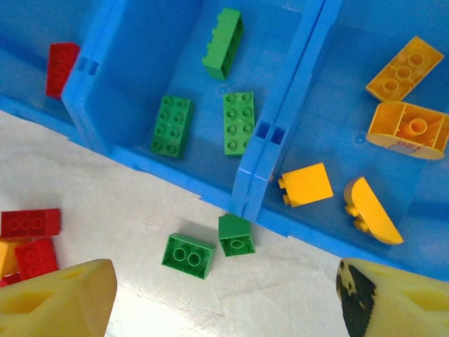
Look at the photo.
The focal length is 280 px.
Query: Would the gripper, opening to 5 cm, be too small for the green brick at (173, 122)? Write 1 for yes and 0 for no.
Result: 0
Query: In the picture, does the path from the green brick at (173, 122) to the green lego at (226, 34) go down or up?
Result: up
